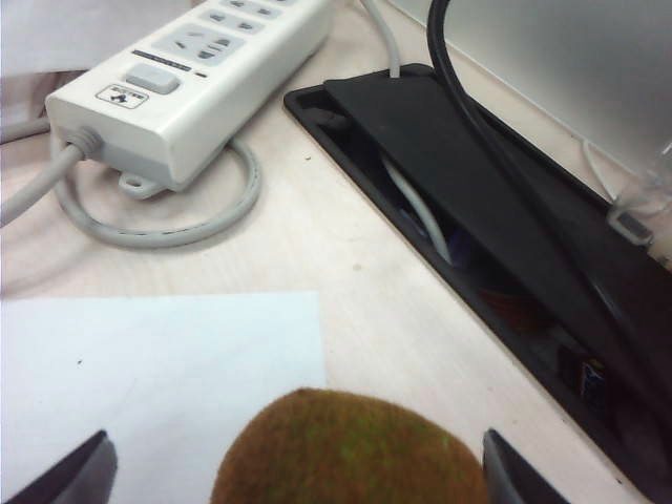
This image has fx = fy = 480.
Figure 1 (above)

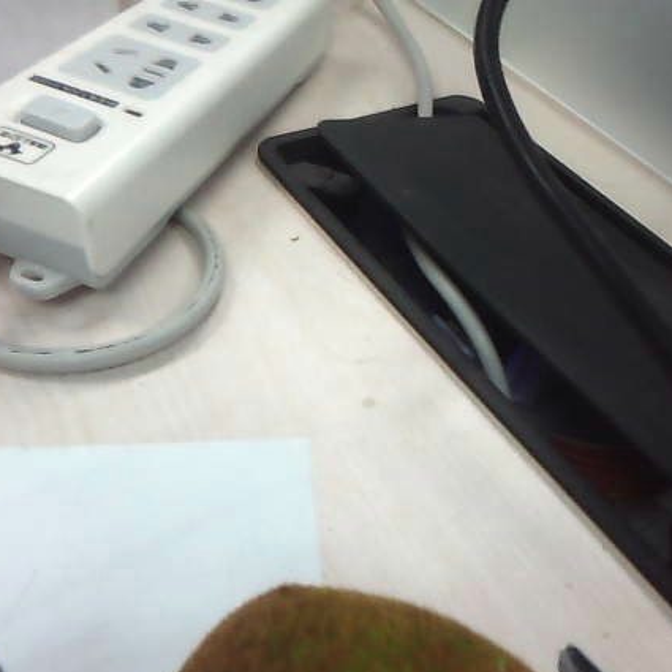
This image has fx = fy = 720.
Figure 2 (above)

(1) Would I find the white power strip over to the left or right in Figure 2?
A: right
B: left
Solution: B
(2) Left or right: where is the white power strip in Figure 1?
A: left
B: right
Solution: A
